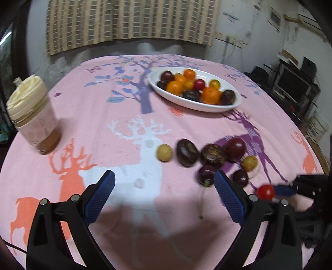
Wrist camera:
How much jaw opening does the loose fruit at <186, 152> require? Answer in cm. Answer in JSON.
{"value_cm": 3.6}
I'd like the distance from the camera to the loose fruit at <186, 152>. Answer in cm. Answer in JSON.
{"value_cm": 16.3}
